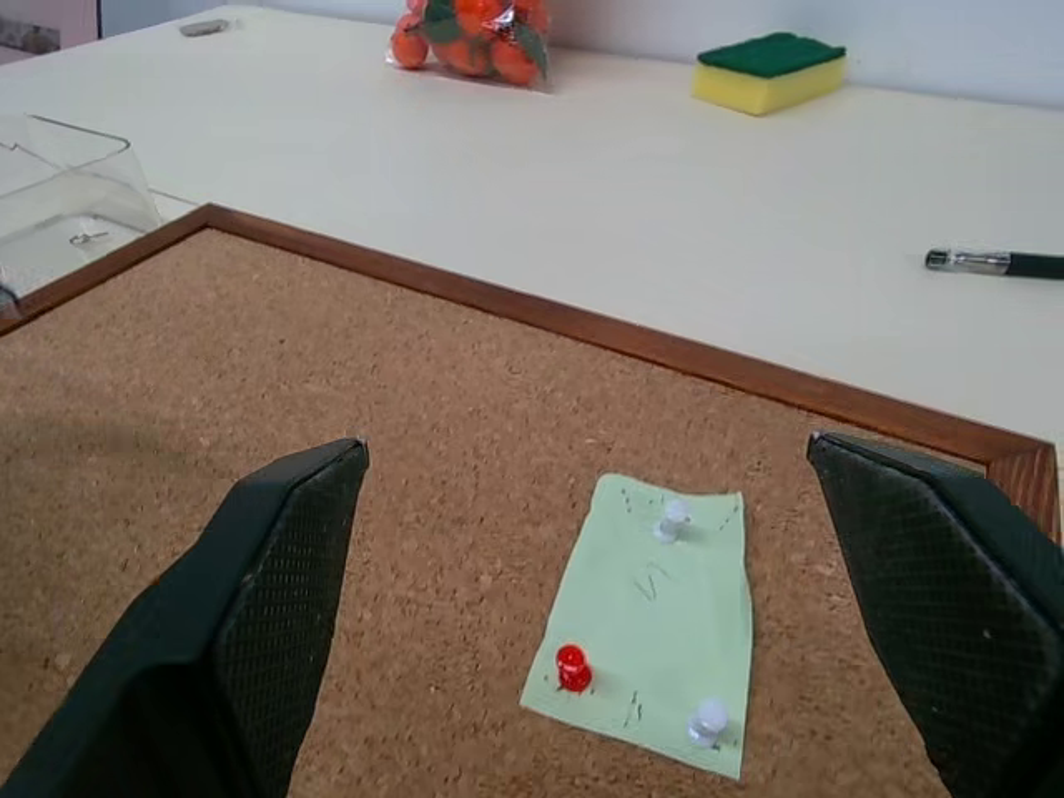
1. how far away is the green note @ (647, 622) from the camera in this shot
16.2 centimetres
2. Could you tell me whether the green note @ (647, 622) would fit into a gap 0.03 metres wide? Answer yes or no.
no
